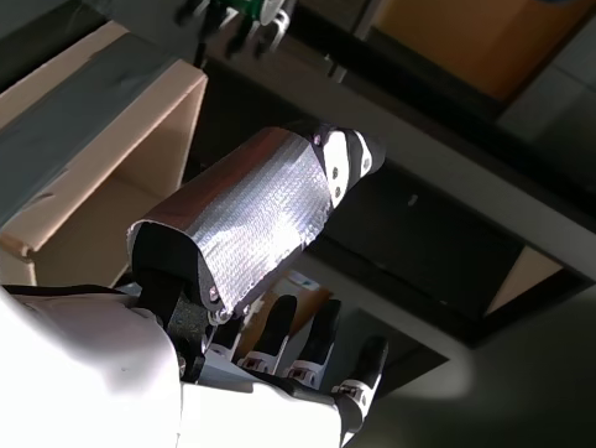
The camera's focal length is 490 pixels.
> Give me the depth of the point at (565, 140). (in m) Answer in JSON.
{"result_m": 2.13}
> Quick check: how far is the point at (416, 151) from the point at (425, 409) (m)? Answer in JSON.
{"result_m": 1.98}
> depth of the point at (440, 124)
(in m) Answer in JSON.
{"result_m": 0.75}
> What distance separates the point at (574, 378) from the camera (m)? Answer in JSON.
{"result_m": 2.60}
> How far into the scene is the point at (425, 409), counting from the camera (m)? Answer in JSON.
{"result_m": 3.23}
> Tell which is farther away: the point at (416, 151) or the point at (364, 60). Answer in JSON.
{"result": "point at (416, 151)"}
